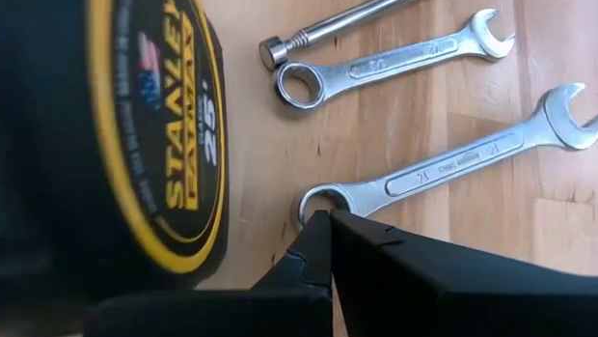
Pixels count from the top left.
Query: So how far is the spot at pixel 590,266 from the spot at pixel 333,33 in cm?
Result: Roughly 14.9 centimetres
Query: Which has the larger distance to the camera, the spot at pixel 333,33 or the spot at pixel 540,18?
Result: The spot at pixel 540,18
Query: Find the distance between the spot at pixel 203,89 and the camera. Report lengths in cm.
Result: Roughly 8.9 centimetres
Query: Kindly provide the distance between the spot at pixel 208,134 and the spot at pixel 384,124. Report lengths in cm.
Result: Roughly 7.6 centimetres
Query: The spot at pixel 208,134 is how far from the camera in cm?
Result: Roughly 9.1 centimetres
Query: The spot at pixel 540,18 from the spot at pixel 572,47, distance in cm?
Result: Roughly 2.1 centimetres
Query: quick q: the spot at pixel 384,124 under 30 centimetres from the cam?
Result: Yes
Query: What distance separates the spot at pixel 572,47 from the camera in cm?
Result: Roughly 15.1 centimetres
